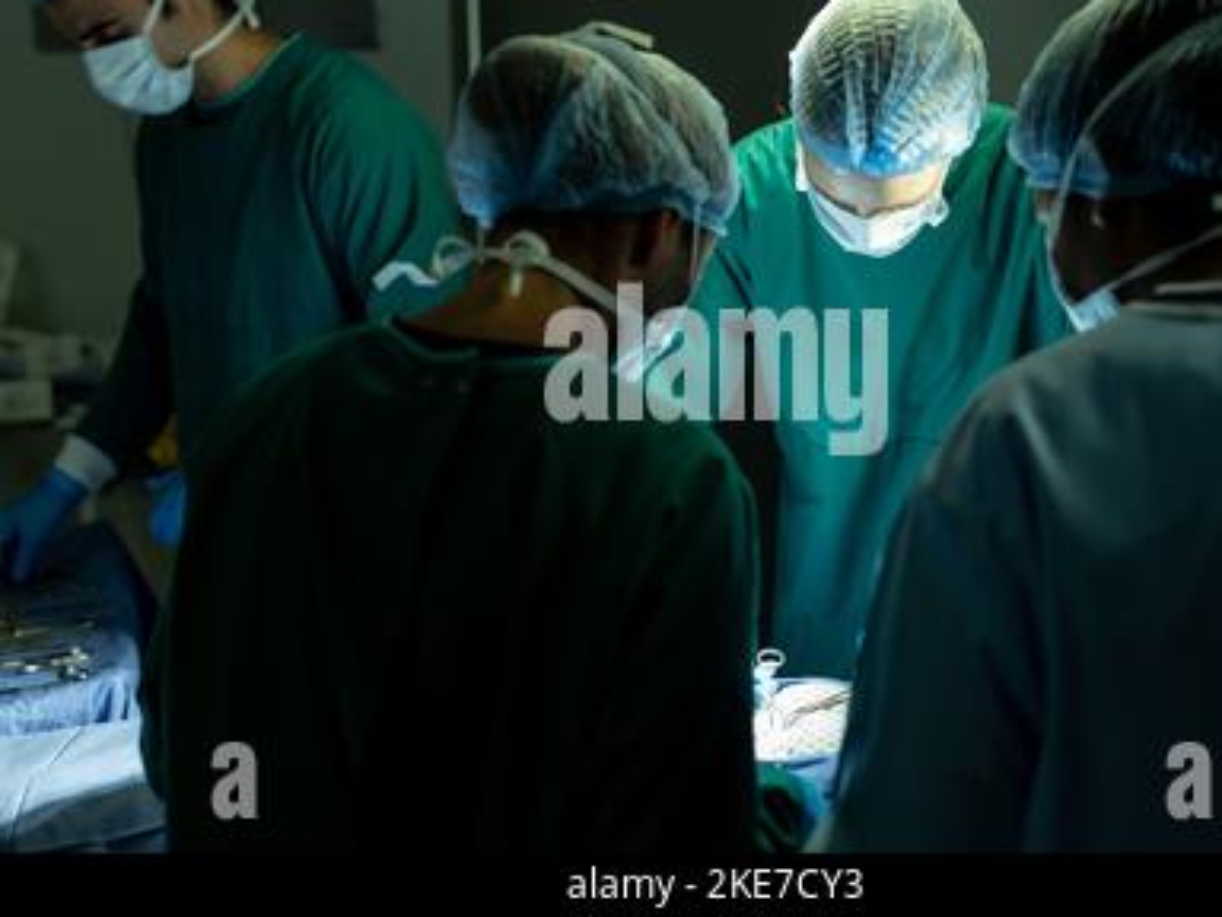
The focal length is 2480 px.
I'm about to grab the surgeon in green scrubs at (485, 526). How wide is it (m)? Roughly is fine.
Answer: Best guess: 0.43 metres.
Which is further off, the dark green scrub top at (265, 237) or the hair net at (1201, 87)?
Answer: The dark green scrub top is further away.
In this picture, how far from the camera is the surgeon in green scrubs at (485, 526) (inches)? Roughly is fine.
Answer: 73 inches or so.
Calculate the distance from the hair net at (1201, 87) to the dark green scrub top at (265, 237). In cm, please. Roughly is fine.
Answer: About 123 centimetres, straight-line.
